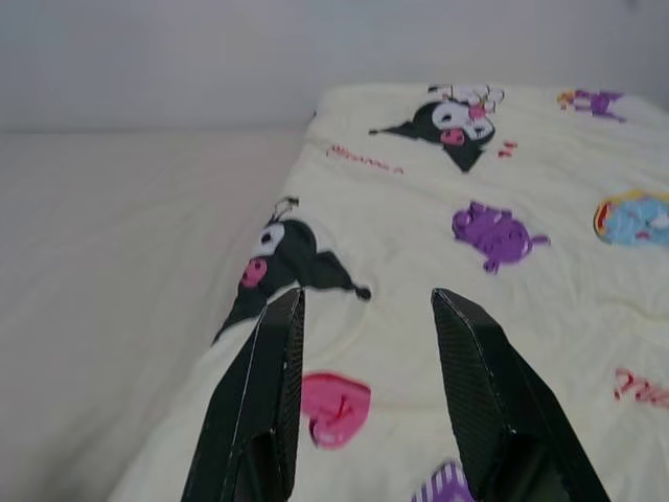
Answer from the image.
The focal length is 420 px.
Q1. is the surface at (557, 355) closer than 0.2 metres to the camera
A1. No

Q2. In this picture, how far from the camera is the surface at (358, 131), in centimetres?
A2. 79.3 centimetres

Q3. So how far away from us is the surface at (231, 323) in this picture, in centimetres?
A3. 48.4 centimetres

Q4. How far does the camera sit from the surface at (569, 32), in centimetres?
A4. 80.6 centimetres

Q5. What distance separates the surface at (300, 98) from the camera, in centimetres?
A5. 92.5 centimetres

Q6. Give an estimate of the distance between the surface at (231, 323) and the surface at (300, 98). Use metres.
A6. 0.602 metres

